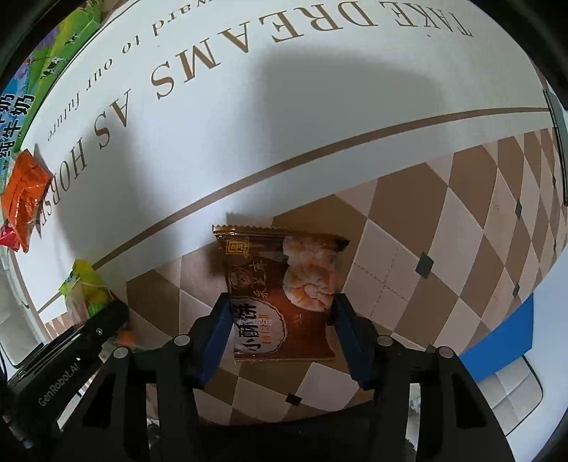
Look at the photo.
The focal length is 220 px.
1. Is the spot at pixel (241, 256) nearer the camera than the spot at pixel (122, 283) is? (Y/N)
Y
2. Is the spot at pixel (420, 212) nearer the camera than the spot at pixel (128, 355) is? (Y/N)
N
3. Is the spot at pixel (146, 255) nearer the camera than the spot at pixel (316, 259) is? (Y/N)
N
4. What distance separates the spot at pixel (393, 90) from the camera?
10.3cm
5. What is the direct line distance between the spot at pixel (146, 255) and the spot at pixel (393, 90)?
20.5cm
6. How far would I have to move to get from the spot at pixel (128, 355) to the spot at pixel (316, 259) in a straight line?
9.8cm
